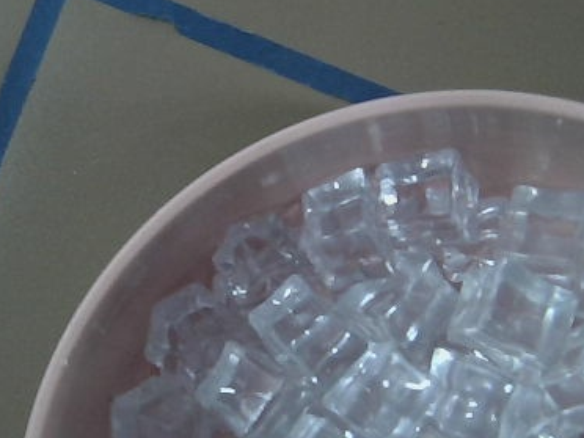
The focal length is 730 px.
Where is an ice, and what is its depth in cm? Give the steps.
Location: (548, 225)
Edges: (536, 272), (562, 190)
Size in the image = sqrt((562 - 536)^2 + (272 - 190)^2) = 86 px
Actual size: about 2.3 cm
Depth = focal length * actual size / size in the image = 730 * 2.3 / 86 = 19.5 cm
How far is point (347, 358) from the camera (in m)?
0.204
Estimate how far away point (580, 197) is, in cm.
19.4
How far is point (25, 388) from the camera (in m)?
0.264
